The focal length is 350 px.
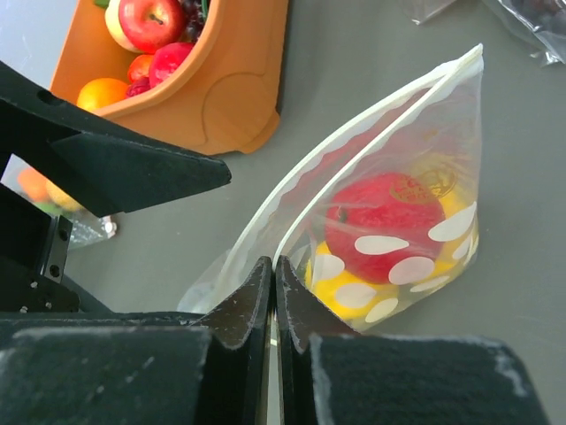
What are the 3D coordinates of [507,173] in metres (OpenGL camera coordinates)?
(0.203, 0.037, -0.310)

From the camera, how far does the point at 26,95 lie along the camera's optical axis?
133 mm

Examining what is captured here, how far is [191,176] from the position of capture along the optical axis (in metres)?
0.166

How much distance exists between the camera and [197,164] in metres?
0.160

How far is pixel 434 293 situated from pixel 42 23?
33.40 inches

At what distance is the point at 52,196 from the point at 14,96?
53.2 cm

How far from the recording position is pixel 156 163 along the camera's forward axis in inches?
6.16

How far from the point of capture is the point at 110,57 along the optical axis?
51.0 centimetres

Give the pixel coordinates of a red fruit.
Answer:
(385, 226)

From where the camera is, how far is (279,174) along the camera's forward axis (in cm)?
43.3

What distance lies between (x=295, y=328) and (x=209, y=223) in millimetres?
405

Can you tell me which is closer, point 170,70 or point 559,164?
point 559,164

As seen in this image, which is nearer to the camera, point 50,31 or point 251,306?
point 251,306

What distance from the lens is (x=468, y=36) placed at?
36.6 centimetres

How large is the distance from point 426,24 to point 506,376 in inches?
17.98

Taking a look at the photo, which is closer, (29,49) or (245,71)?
(245,71)

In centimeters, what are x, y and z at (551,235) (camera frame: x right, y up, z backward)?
(22.0, -1.7, -28.0)

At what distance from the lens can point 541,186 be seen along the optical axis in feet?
0.964
